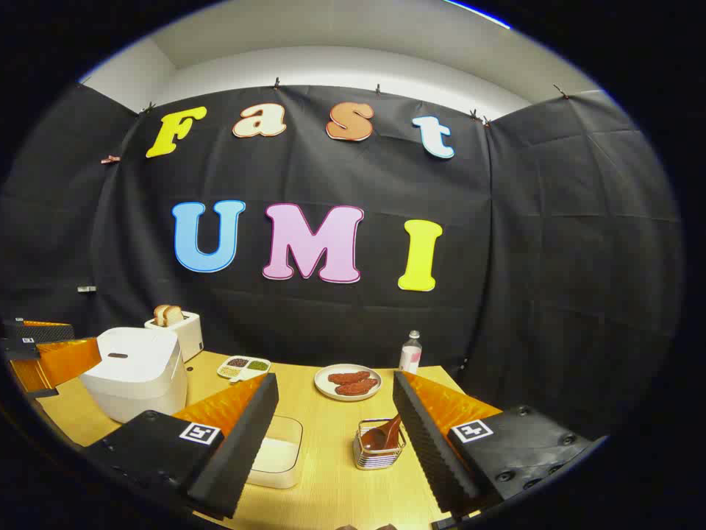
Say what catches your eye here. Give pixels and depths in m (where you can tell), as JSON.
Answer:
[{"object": "wooden table", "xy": [334, 471]}, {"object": "wire chopstick holder", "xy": [378, 455]}, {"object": "small bottle", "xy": [409, 352], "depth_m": 0.638}, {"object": "white rice cooker", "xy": [135, 372]}]

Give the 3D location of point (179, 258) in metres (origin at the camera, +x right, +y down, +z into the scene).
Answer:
(-0.659, -0.033, 0.723)

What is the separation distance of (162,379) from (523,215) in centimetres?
128.9

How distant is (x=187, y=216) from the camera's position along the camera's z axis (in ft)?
2.37

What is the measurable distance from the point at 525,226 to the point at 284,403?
111.7 centimetres

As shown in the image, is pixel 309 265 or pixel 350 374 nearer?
pixel 350 374

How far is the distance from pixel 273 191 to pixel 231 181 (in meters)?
0.18

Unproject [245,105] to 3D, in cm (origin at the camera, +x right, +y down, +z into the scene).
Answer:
(-45.3, -81.4, 73.1)

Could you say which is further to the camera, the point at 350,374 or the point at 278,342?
the point at 278,342

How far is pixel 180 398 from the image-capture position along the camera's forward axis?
31.7 centimetres

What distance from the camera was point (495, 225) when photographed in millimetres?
936

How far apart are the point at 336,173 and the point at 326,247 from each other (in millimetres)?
323

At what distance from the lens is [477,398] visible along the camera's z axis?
31.60 inches

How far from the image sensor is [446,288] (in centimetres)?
91.4

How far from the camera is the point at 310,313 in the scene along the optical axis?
0.83m

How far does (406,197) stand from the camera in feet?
2.86

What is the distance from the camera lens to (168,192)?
686 millimetres
